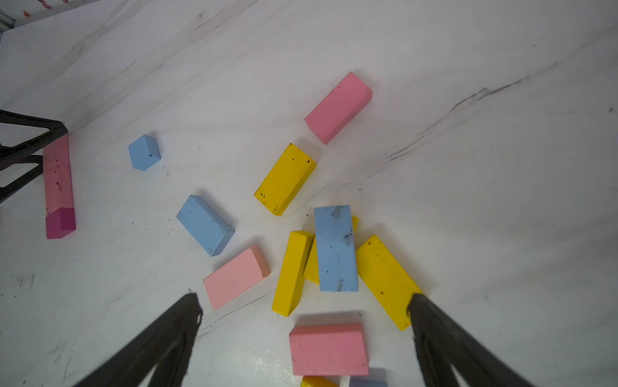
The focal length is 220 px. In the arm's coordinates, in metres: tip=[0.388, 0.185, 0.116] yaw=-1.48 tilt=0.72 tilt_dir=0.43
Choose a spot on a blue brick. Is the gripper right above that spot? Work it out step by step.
Blue brick: at (335, 248)
Spot straight below the gripper: (329, 278)
Error right in the image ≈ 0.005 m
Error up in the image ≈ 0.021 m
Image right, in the arm's axes = (cos(yaw), sin(yaw)) = (cos(-1.48), sin(-1.48)) = (0.091, -0.996)
Image up, in the arm's axes = (-sin(yaw), cos(yaw)) = (0.996, 0.091)
Move = error right * image right + error up * image up = 0.005 * (0.091, -0.996) + 0.021 * (0.996, 0.091) = (0.021, -0.003) m
Goal = tip + move = (0.388, 0.185) + (0.021, -0.003) = (0.409, 0.182) m
Distance to move = sqrt(0.021^2 + (-0.003)^2) = 0.021 m
Lined up (within 0.02 m)? 0.021 >= 0.02, so no
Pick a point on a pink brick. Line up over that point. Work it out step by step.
Pink brick: at (330, 348)
Spot straight below the gripper: (329, 278)
Error right in the image ≈ -0.003 m
Error up in the image ≈ -0.052 m
Image right, in the arm's axes = (cos(yaw), sin(yaw)) = (cos(-1.48), sin(-1.48)) = (0.091, -0.996)
Image up, in the arm's axes = (-sin(yaw), cos(yaw)) = (0.996, 0.091)
Move = error right * image right + error up * image up = -0.003 * (0.091, -0.996) + (-0.052) * (0.996, 0.091) = (-0.052, -0.002) m
Goal = tip + move = (0.388, 0.185) + (-0.052, -0.002) = (0.336, 0.183) m
Distance to move = sqrt((-0.052)^2 + (-0.002)^2) = 0.052 m
Lined up before moving (within 0.02 m)? 0.052 >= 0.02, so no
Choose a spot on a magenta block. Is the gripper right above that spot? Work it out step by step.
Magenta block: at (60, 222)
Spot straight below the gripper: (329, 278)
Error right in the image ≈ -0.354 m
Error up in the image ≈ 0.039 m
Image right, in the arm's axes = (cos(yaw), sin(yaw)) = (cos(-1.48), sin(-1.48)) = (0.091, -0.996)
Image up, in the arm's axes = (-sin(yaw), cos(yaw)) = (0.996, 0.091)
Move = error right * image right + error up * image up = -0.354 * (0.091, -0.996) + 0.039 * (0.996, 0.091) = (0.007, 0.356) m
Goal = tip + move = (0.388, 0.185) + (0.007, 0.356) = (0.395, 0.541) m
Distance to move = sqrt(0.007^2 + 0.356^2) = 0.356 m
Lined up (within 0.02 m)? 0.356 >= 0.02, so no
